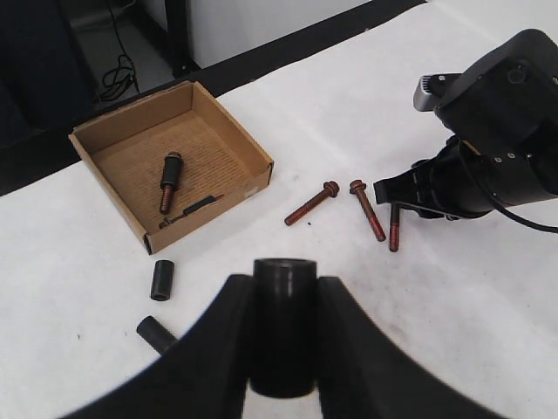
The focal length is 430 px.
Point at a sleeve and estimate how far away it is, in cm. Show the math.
Location: (282, 336)
Edge pixels: (282, 398), (286, 259)
Size in the image = √((286 − 282)² + (398 − 259)²) = 139 px
True size ≈ 3.3 cm
Depth = focal length × true size / size in the image = 430 × 3.3 / 139 = 10.2 cm
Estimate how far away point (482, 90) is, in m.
0.279
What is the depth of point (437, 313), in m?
0.415
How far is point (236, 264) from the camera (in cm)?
42.5
